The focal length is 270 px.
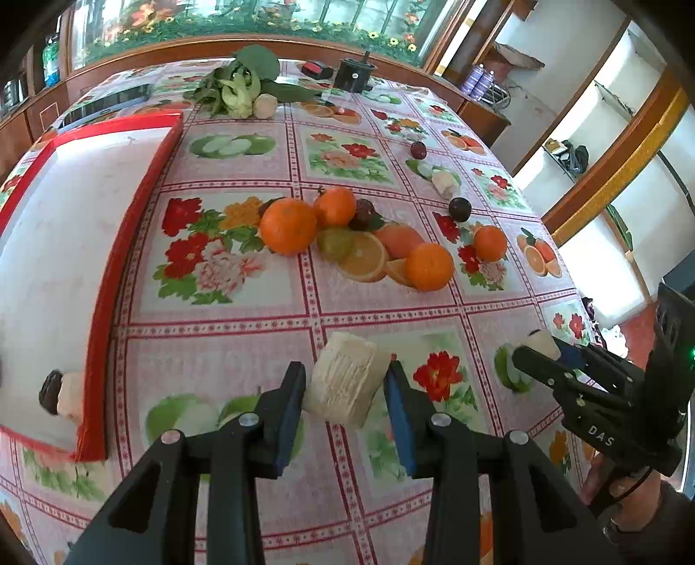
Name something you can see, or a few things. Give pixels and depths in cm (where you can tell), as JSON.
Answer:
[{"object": "black pot", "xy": [354, 76], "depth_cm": 34.9}, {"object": "pale peeled fruit chunk", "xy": [348, 385], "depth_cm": 10.1}, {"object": "dark plum", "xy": [459, 209], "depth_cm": 24.8}, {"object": "red-rimmed white tray", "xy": [98, 300]}]

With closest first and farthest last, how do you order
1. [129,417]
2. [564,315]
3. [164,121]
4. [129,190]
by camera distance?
[129,417] < [129,190] < [164,121] < [564,315]

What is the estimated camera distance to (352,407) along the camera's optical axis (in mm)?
98

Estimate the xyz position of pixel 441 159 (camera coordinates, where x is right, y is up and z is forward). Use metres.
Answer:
(0.141, 0.201, 0.327)

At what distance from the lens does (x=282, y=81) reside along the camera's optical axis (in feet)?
1.090

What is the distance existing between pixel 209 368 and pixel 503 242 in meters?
0.266

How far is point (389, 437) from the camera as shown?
139mm

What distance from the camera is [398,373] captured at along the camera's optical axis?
105 mm

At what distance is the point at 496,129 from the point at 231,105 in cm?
162.2

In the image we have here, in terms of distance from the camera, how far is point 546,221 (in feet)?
3.238

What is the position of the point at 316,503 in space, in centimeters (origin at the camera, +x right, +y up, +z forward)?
(-1.4, -10.7, 11.0)

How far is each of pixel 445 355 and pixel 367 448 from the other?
8.7cm

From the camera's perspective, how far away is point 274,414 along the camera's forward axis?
8.1cm

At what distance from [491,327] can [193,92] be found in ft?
1.506

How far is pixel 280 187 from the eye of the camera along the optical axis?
8.00 inches

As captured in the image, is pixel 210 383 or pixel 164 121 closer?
pixel 210 383

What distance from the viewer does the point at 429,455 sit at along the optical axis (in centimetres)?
6.7

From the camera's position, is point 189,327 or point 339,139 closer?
point 189,327
